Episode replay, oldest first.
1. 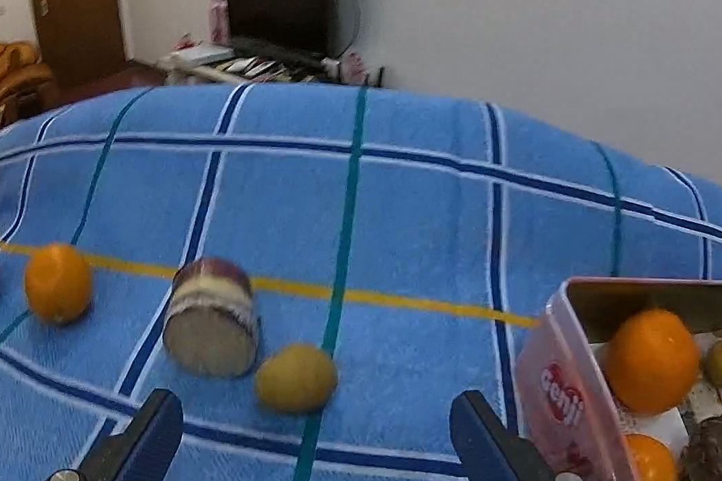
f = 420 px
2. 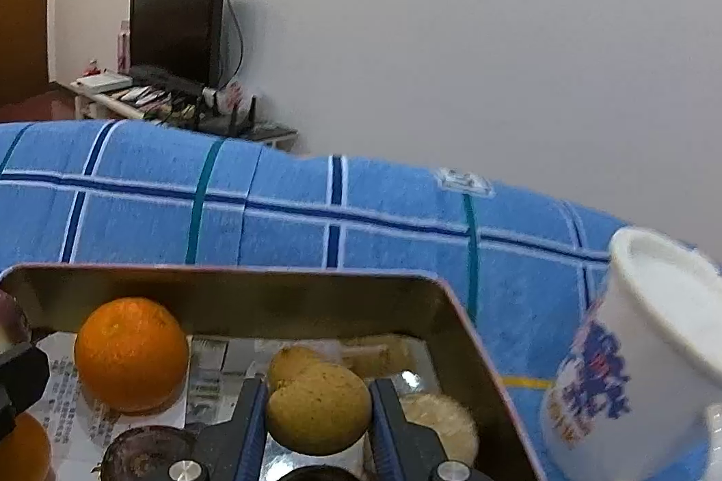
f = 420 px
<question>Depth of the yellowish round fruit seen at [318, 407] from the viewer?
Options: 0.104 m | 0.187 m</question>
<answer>0.104 m</answer>
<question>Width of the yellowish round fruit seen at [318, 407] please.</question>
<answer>0.028 m.</answer>
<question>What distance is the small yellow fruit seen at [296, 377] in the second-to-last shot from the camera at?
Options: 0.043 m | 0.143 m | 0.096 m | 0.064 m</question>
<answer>0.143 m</answer>
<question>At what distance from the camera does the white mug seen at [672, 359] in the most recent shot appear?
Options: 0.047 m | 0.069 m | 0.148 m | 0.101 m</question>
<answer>0.101 m</answer>
